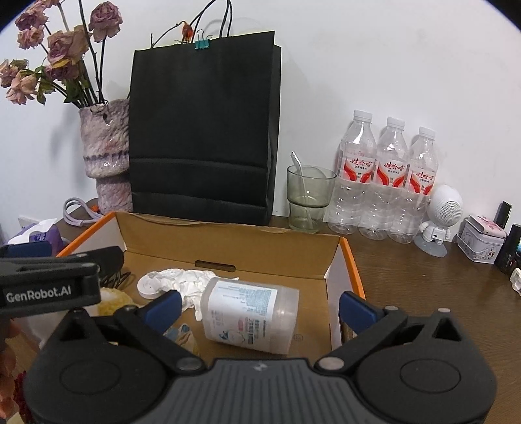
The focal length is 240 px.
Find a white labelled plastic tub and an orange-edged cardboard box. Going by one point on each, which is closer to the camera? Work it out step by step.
White labelled plastic tub: pixel (251, 318), depth ≈ 19.5 cm
Orange-edged cardboard box: pixel (351, 261), depth ≈ 24.2 cm
Compare the depths: 19.5 < 24.2
Answer: white labelled plastic tub
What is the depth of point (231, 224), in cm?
29.9
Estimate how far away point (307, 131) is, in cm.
41.4
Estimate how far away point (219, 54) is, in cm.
28.0
